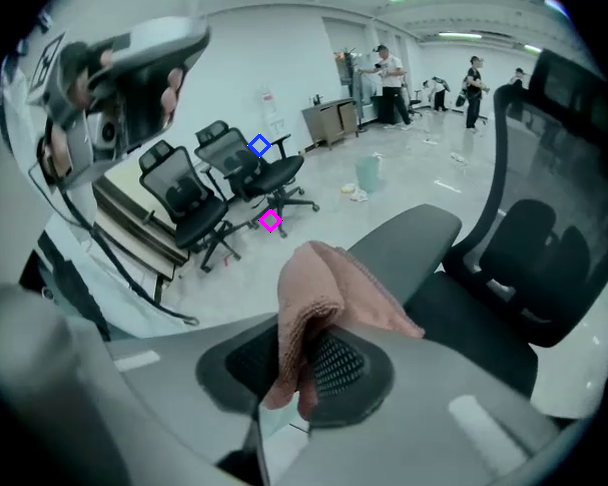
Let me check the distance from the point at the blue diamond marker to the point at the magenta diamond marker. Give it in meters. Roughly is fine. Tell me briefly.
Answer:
Looks like 1.5 metres.
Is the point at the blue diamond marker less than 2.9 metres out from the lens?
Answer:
yes
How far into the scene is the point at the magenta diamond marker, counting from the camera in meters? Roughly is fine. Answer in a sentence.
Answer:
I'd say 1.6 metres.
